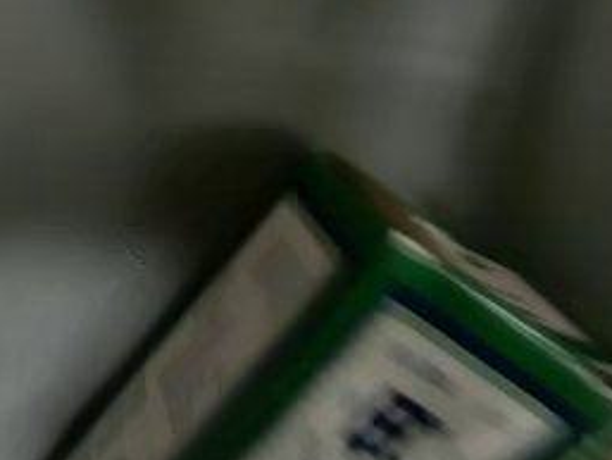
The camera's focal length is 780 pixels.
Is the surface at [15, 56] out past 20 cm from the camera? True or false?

false

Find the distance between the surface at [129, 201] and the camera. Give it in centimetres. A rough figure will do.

9

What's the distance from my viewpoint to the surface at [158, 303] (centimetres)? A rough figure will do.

10

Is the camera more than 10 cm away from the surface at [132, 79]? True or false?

false

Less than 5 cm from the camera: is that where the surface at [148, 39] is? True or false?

false

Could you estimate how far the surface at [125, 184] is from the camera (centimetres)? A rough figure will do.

9

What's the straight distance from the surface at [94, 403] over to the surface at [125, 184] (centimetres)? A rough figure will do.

3

